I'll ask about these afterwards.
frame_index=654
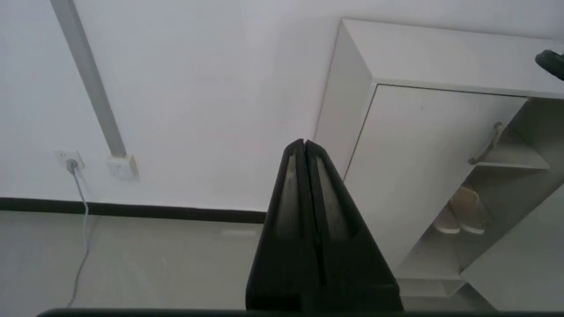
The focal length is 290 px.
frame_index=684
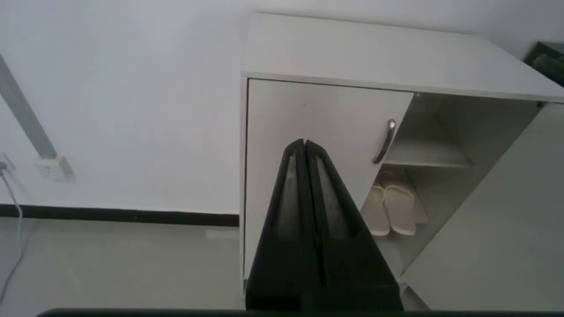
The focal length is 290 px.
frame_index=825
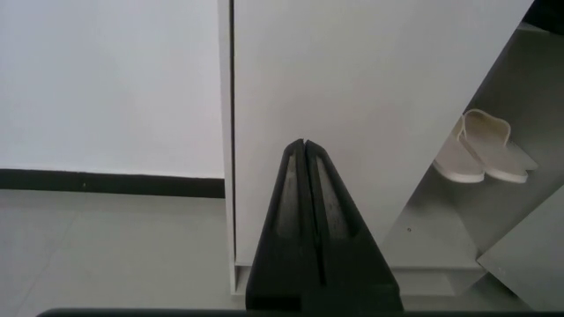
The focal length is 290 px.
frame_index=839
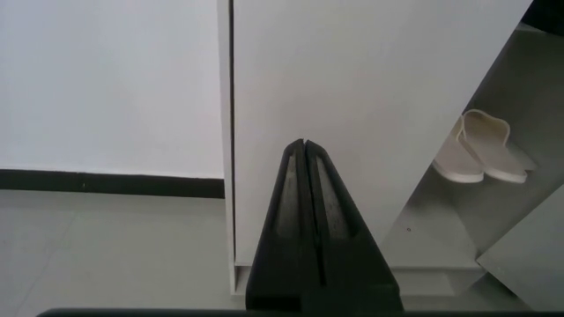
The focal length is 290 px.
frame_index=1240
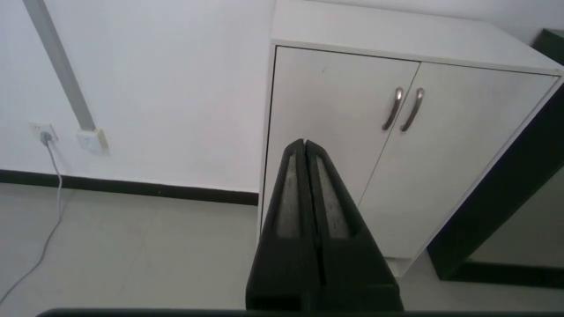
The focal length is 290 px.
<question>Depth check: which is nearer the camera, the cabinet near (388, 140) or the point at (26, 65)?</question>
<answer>cabinet near (388, 140)</answer>
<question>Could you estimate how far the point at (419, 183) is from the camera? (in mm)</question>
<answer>774</answer>
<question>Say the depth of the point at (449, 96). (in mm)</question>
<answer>595</answer>
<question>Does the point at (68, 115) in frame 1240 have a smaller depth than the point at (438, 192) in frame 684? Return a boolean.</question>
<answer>false</answer>
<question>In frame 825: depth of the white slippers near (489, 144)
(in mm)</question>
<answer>526</answer>
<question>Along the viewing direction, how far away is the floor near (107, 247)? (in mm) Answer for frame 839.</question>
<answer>732</answer>
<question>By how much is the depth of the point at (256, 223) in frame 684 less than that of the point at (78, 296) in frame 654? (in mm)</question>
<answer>306</answer>
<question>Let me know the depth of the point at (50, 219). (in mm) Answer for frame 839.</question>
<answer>769</answer>
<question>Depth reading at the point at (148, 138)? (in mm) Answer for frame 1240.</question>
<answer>1089</answer>
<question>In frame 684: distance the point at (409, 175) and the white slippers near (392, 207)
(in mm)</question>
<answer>188</answer>
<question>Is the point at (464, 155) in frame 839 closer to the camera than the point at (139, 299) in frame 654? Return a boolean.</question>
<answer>true</answer>
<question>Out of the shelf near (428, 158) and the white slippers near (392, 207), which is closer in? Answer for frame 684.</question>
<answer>shelf</answer>
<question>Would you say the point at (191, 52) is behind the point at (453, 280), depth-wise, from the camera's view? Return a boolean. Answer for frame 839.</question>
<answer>false</answer>
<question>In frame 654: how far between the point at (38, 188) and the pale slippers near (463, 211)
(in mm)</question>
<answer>1540</answer>
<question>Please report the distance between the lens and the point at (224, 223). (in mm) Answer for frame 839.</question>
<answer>814</answer>
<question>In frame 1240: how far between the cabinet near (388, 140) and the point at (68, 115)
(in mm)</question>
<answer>1092</answer>
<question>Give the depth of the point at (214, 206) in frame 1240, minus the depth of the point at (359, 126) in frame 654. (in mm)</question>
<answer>782</answer>
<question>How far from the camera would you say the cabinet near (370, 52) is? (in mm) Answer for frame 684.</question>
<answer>536</answer>
